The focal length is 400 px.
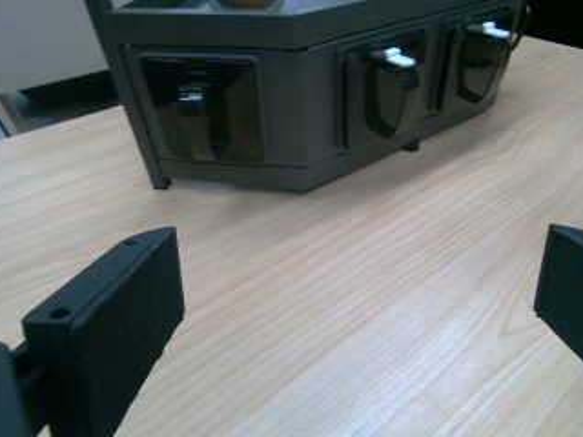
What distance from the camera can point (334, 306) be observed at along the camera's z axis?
0.277 meters

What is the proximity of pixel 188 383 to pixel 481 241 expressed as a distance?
0.243 metres

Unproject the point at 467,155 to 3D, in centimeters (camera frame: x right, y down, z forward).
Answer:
(18.9, -6.8, 41.5)

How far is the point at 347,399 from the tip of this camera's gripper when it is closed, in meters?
0.148

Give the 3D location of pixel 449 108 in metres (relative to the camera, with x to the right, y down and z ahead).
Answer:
(0.172, -0.120, 0.422)

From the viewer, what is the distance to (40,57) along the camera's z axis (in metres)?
1.448

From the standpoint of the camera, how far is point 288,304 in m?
0.281

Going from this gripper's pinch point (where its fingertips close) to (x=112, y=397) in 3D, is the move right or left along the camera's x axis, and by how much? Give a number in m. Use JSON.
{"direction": "left", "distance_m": 0.048}

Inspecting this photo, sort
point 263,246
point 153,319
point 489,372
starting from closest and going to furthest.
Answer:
point 153,319 < point 489,372 < point 263,246

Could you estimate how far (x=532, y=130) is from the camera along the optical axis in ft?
1.464

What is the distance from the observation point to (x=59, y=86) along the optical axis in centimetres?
173.0

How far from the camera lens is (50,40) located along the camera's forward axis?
1441 mm

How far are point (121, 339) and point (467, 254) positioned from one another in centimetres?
28.8

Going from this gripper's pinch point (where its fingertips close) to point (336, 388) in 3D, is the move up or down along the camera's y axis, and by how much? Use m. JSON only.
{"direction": "down", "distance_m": 0.092}

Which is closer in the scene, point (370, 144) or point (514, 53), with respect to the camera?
point (370, 144)

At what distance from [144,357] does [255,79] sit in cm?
26.5

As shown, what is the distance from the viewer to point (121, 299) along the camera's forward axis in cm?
7.3

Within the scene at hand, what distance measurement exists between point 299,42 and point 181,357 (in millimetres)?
232

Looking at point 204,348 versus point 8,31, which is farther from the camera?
point 8,31

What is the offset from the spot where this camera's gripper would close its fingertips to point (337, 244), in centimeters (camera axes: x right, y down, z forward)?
(2.2, 1.4, 21.1)

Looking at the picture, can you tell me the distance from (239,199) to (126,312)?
1.017ft

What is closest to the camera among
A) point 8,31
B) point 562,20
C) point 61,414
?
point 61,414

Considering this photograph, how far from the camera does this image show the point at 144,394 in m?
0.237

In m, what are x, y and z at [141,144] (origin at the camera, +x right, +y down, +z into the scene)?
(-0.139, -0.068, 0.376)

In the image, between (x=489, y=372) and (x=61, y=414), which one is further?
(x=489, y=372)

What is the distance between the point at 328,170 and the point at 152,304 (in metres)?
0.306

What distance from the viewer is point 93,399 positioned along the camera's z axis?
0.214 feet
